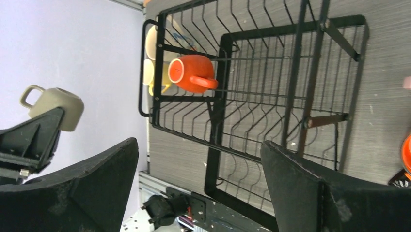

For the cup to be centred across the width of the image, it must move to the right.
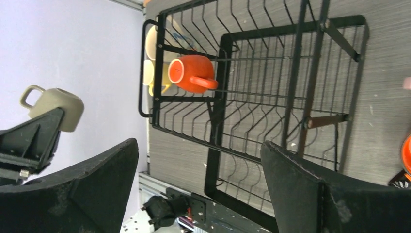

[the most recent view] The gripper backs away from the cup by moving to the right.
